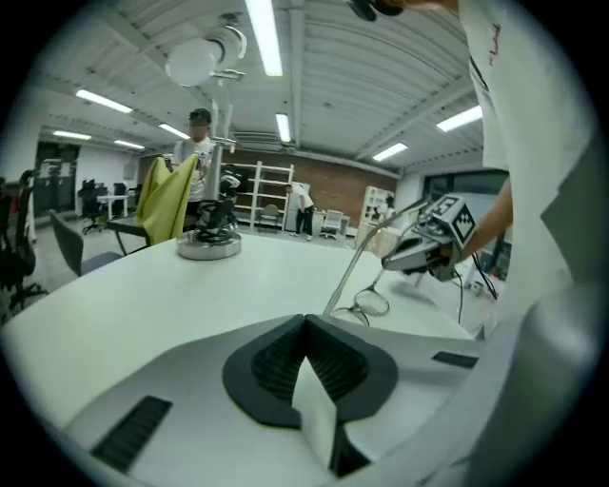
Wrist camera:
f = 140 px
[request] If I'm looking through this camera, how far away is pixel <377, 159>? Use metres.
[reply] Pixel <377, 159> appears at a camera distance of 3.41 m.
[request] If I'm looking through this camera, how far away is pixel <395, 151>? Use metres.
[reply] Pixel <395, 151> appears at a camera distance of 2.67 m.
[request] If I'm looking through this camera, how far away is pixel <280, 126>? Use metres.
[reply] Pixel <280, 126> appears at a camera distance of 2.50 m.
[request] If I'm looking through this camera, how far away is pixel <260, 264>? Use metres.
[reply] Pixel <260, 264> appears at a camera distance of 0.28 m.
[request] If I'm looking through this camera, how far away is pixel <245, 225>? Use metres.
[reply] Pixel <245, 225> appears at a camera distance of 4.15 m.
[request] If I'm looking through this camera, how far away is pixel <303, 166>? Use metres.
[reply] Pixel <303, 166> appears at a camera distance of 4.43 m.
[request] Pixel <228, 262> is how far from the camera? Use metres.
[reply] The camera is separated from pixel <228, 262> by 0.27 m.
